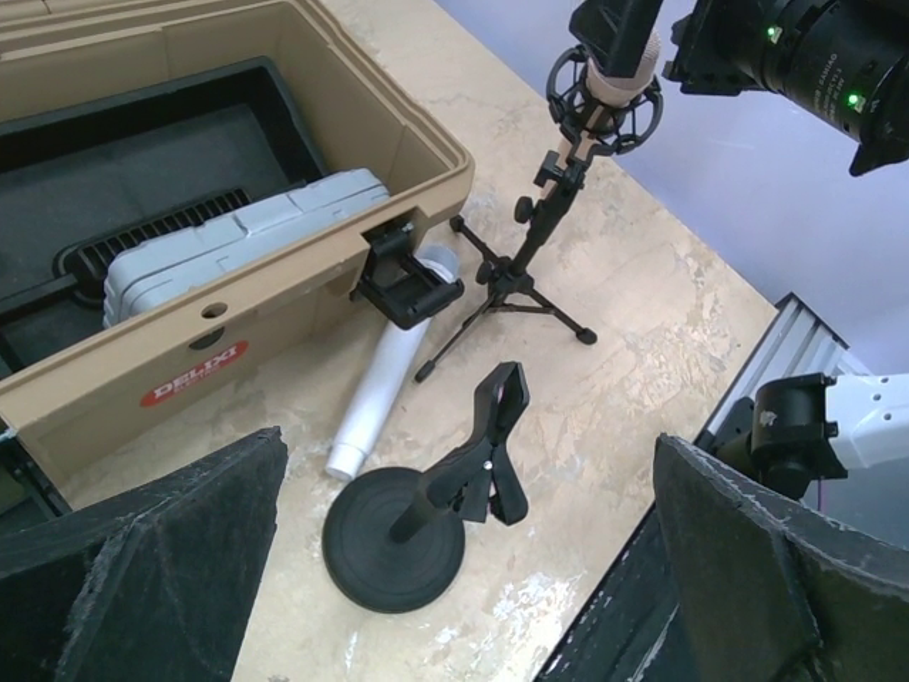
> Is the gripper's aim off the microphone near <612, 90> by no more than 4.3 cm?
nope
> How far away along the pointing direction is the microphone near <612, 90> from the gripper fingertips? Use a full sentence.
Along the gripper's pointing direction, the microphone near <612, 90> lies ahead of the fingertips by 29.1 cm.
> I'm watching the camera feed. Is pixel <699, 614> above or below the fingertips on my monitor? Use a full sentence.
In the image, pixel <699, 614> is below the fingertips.
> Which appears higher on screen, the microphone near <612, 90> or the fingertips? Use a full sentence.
The microphone near <612, 90> is higher in the image.
